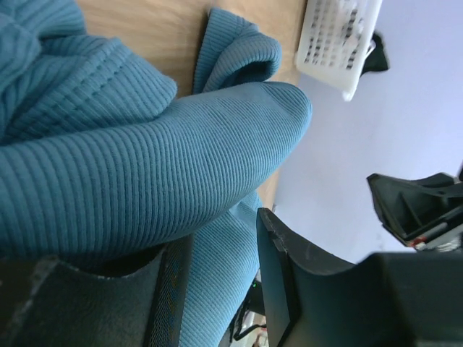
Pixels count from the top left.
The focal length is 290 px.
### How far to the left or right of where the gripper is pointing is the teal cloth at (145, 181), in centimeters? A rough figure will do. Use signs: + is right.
-2

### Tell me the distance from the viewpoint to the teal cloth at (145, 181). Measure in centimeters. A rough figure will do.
8

